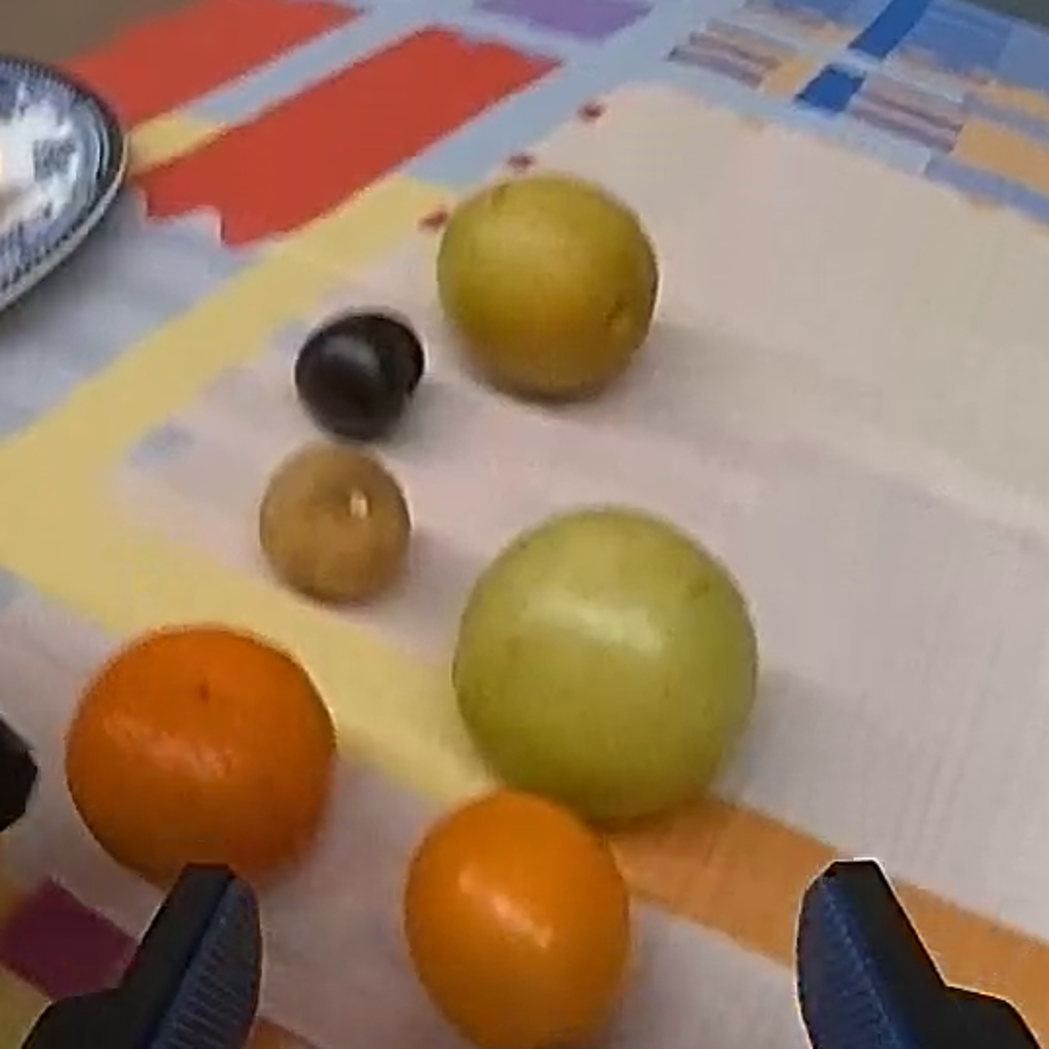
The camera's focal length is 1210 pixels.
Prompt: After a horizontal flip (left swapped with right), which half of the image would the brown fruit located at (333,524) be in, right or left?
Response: Right

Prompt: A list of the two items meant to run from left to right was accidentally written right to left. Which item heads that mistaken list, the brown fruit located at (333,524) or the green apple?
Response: The green apple

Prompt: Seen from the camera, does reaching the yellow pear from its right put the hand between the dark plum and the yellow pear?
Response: No

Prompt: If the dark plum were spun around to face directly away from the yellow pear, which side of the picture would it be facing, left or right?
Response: Left

